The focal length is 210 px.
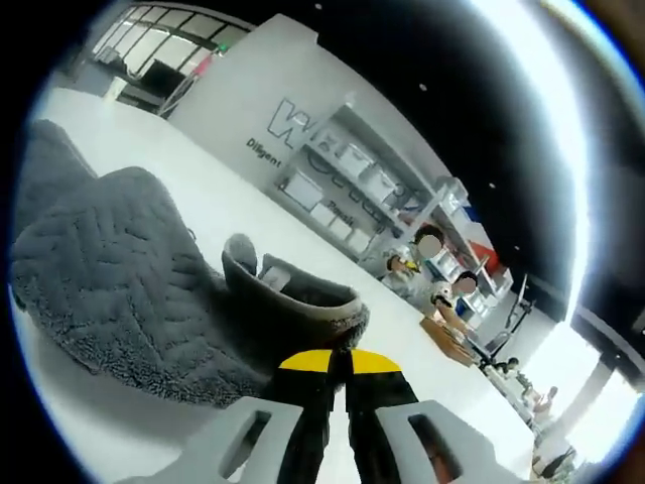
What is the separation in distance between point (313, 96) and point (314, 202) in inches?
53.83

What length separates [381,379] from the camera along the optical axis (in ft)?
0.25

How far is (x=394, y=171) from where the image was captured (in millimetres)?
2558

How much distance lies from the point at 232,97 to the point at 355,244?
2350mm

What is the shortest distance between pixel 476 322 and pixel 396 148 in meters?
3.58

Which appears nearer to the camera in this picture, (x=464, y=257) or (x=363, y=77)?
(x=363, y=77)

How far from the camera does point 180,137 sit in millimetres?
625

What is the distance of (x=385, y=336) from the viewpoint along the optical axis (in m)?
0.44

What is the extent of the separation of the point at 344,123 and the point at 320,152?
744 mm

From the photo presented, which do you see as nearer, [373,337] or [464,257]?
[373,337]

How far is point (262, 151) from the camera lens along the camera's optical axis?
87.46 inches

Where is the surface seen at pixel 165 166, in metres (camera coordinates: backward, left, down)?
(-0.314, 0.348, -0.175)

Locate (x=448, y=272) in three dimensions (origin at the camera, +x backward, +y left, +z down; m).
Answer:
(-2.690, -1.607, 0.298)

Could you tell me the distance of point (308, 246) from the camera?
2.221ft

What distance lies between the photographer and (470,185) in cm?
275.2

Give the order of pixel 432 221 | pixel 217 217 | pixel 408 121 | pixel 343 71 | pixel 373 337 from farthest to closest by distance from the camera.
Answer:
pixel 432 221 → pixel 408 121 → pixel 343 71 → pixel 373 337 → pixel 217 217

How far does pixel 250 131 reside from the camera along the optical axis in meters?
2.09
